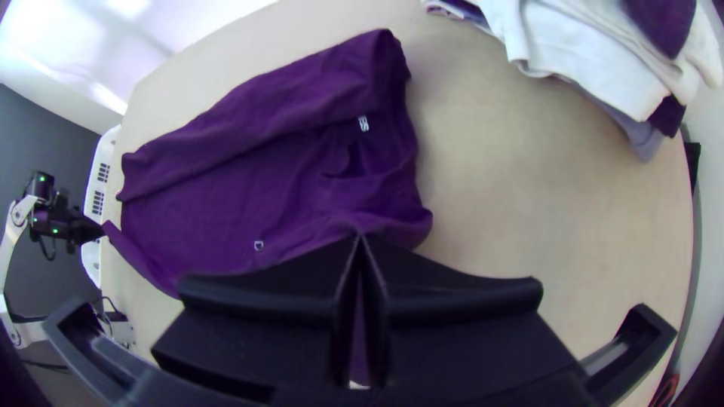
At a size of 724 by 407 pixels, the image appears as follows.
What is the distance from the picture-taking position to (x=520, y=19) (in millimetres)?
139

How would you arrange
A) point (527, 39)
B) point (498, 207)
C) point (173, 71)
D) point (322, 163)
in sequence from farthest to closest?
point (173, 71) > point (322, 163) > point (498, 207) > point (527, 39)

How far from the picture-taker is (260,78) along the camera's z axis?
0.258 meters

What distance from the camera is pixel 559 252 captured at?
0.158 metres

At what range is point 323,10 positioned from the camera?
0.319 meters

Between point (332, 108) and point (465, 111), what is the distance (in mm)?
119

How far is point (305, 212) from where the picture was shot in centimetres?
23.3

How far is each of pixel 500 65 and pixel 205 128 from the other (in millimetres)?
335

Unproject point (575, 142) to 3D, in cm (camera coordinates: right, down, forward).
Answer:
(19.1, -2.8, 17.3)

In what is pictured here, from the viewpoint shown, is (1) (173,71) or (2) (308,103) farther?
(1) (173,71)

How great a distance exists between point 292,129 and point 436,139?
132 mm

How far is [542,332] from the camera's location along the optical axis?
3.2cm

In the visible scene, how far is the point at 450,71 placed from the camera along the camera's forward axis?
0.755 feet

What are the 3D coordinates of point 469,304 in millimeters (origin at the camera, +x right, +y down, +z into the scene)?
(18, 22, 37)

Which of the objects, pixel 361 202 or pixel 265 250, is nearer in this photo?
pixel 361 202

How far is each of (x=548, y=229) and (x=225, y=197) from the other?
0.330 metres

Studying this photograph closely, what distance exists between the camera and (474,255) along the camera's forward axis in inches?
7.21

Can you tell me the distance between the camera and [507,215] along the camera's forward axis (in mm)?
182

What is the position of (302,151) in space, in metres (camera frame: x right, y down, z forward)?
(-0.060, -0.021, 0.251)

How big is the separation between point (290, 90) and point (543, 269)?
0.912 feet

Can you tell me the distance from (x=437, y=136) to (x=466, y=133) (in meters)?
0.026

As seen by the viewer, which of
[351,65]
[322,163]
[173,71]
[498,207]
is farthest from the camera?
[173,71]
